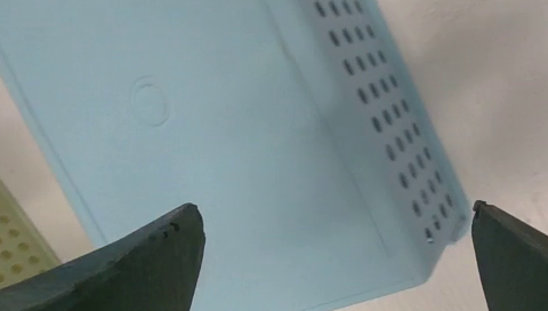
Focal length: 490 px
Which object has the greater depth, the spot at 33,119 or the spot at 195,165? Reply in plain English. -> Comparing the spot at 33,119 with the spot at 195,165, the object at greater depth is the spot at 33,119.
